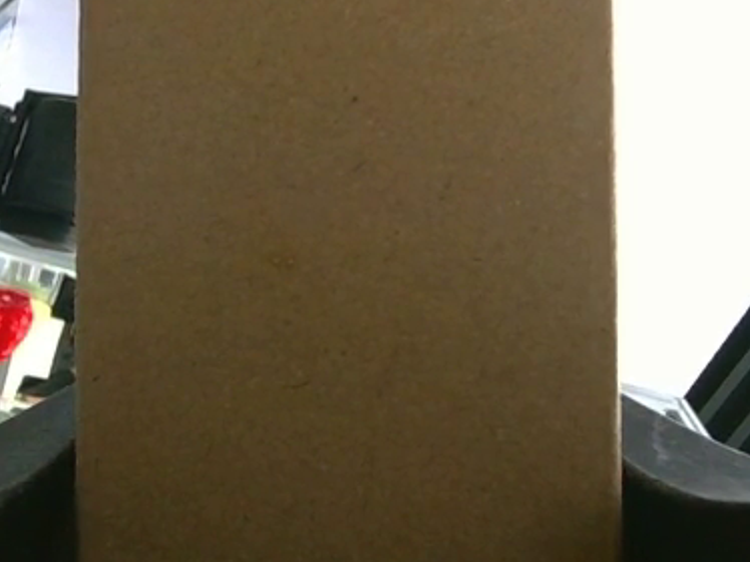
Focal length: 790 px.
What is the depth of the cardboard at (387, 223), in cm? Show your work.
Real size ≈ 5.0 cm
Edge pixels: (81, 223), (612, 223)
Apparent size = 612 − 81 = 531 px
Depth = focal length × real size / apparent size = 790 × 5.0 / 531 = 7.4 cm
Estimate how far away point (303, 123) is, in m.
0.07
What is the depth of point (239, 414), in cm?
7.4
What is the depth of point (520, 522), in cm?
7.5
